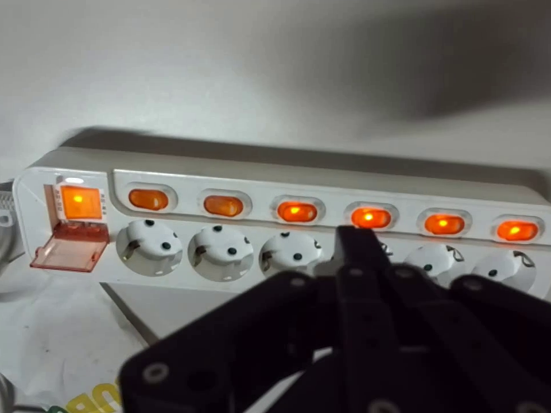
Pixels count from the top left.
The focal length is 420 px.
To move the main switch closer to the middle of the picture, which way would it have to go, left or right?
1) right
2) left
1) right
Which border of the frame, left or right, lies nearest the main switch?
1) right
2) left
2) left
